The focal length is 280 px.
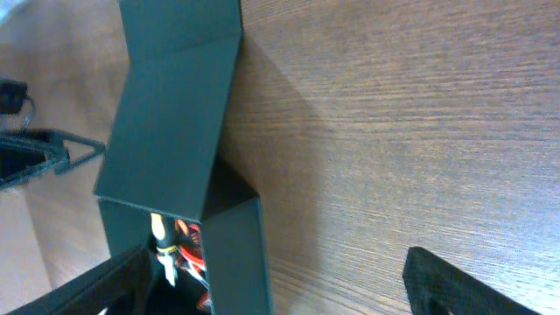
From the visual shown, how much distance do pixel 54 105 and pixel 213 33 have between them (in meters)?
0.482

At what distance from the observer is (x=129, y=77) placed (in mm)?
374

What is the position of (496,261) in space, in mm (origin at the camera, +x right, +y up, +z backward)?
(152, -73, -194)

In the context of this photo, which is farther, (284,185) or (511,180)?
(284,185)

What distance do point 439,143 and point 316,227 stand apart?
0.431ft

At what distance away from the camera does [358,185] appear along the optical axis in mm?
240

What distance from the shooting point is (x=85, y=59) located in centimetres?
46.5

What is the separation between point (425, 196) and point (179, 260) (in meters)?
0.306

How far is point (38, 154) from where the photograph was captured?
12.22 inches

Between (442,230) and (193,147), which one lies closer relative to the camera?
(442,230)

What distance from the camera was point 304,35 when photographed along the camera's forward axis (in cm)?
24.0

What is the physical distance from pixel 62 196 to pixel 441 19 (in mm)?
791

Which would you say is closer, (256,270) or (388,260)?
(388,260)

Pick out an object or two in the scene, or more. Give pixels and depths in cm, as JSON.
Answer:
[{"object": "tools", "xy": [171, 241], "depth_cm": 35.3}, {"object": "container", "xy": [233, 254], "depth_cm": 27.5}]

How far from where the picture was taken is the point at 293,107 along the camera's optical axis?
26.0 centimetres

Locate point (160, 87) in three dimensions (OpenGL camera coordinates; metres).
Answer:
(-0.134, 0.080, -0.325)

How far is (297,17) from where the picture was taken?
240mm

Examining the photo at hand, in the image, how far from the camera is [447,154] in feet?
0.649
